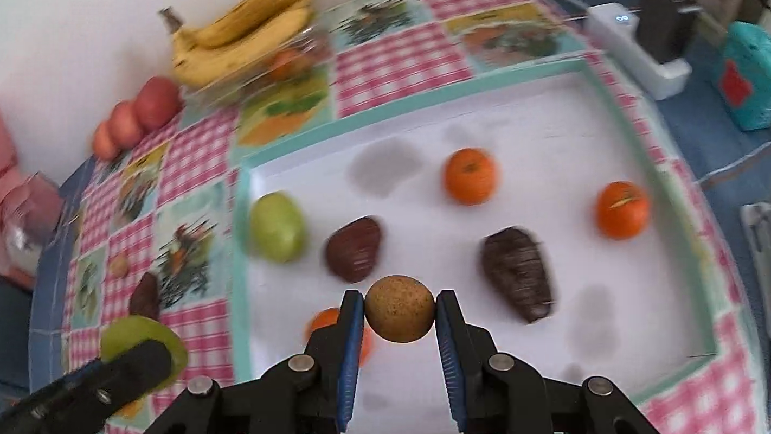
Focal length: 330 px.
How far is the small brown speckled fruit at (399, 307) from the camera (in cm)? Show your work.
Actual span: about 2.4 cm
Edges: (399, 275), (399, 342)
Apparent span = 342 - 275 = 67 px
Depth = focal length * actual span / apparent span = 330 * 2.4 / 67 = 11.8 cm
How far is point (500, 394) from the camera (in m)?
0.068
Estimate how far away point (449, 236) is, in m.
0.213
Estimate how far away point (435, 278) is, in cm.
20.5
